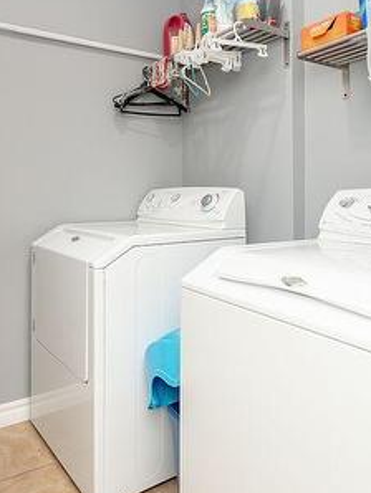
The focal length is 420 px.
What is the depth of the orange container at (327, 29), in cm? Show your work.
Endpoints: (300, 42), (360, 18)
True size: about 23.3 cm
Size in pixels = sqrt((360 - 300)^2 + (42 - 18)^2) = 65 px
Depth = focal length * true size / size in pixels = 420 * 23.3 / 65 = 150.6 cm
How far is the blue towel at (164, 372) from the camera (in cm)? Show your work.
Endpoints: (176, 329), (176, 414)
True size: about 30.1 cm
Size in pixels = 414 - 329 = 85 px
Depth = focal length * true size / size in pixels = 420 * 30.1 / 85 = 148.7 cm
